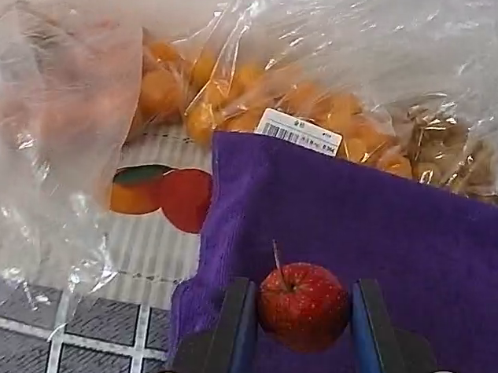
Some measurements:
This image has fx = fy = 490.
(1) After a vertical flip (top swapped with bottom), which half of the image would the part of the purple towel at (x=482, y=299) be in, left or right? Return JSON.
Solution: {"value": "right"}
(2) Starting from the centre of the picture, which direction leads toward the purple towel at (x=482, y=299), right or left? Return JSON.
Solution: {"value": "right"}
